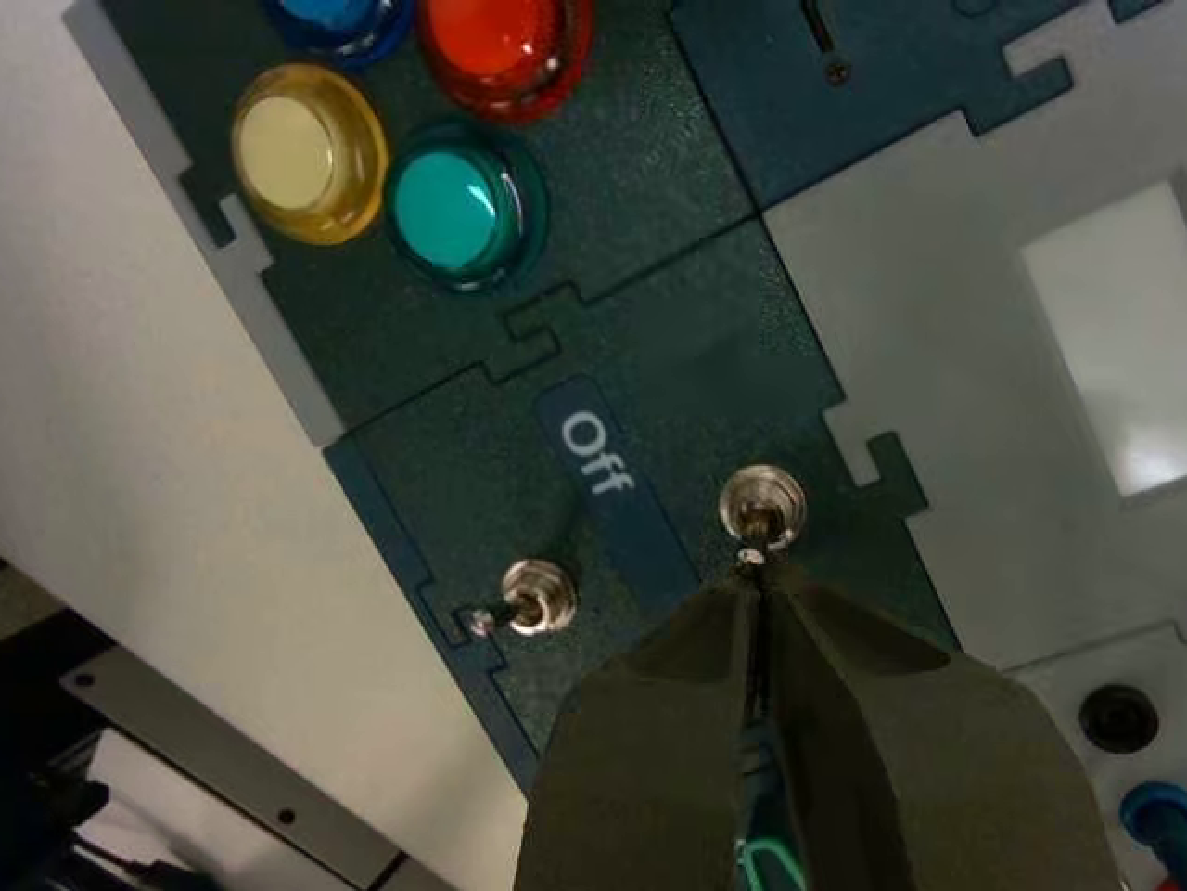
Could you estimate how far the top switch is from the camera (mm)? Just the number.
154
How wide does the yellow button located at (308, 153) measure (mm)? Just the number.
29
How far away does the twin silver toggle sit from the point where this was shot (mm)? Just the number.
167
